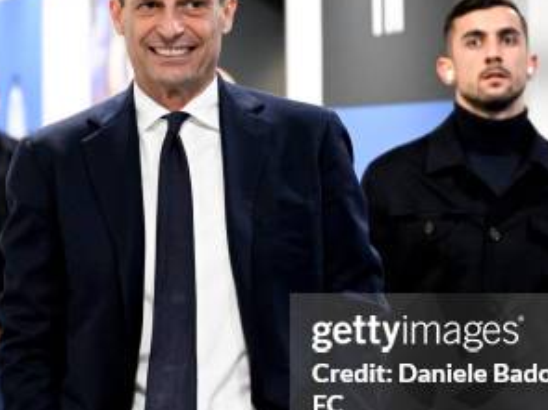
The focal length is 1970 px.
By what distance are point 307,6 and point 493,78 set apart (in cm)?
351

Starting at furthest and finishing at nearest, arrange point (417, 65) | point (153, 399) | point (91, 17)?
point (91, 17)
point (417, 65)
point (153, 399)

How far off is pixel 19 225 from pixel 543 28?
2.93 metres

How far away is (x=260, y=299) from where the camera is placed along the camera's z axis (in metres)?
2.98

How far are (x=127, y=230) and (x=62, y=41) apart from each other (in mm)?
9287

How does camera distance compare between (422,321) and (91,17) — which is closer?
(422,321)

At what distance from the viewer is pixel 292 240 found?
3025 millimetres

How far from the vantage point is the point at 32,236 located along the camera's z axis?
303 centimetres

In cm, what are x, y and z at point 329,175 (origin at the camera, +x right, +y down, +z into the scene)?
(9, -5, 310)

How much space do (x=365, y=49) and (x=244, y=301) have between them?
161 inches

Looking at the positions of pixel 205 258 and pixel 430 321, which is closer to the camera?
pixel 205 258

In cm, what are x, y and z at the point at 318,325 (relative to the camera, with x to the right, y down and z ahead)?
(7, 19, 311)

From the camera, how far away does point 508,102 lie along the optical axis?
432 centimetres

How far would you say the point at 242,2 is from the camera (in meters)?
8.85

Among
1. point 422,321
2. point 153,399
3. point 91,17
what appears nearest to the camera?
point 153,399

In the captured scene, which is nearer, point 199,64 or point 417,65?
point 199,64

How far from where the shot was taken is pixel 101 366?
297 centimetres

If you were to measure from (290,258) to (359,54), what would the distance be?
411cm

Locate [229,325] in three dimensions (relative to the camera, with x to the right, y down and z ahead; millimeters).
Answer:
(-68, 185, 3017)

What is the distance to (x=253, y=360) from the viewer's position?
9.77ft

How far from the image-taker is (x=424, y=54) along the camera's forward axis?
6466mm

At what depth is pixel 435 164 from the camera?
169 inches

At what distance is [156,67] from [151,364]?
1.49 feet
